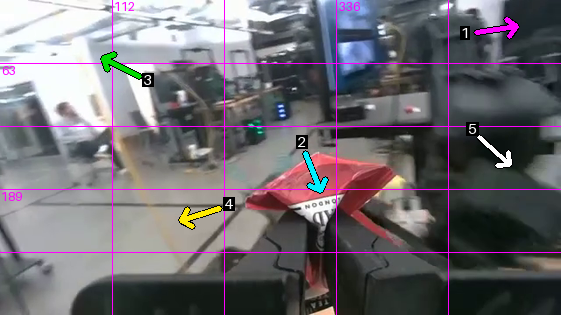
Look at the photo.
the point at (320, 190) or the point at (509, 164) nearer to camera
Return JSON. {"answer": "point at (320, 190)"}
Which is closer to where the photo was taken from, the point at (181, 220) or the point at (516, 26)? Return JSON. {"answer": "point at (181, 220)"}
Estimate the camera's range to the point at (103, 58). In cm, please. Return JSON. {"answer_cm": 460}
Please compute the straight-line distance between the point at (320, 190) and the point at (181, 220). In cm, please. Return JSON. {"answer_cm": 293}
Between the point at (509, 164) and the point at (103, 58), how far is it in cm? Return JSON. {"answer_cm": 563}
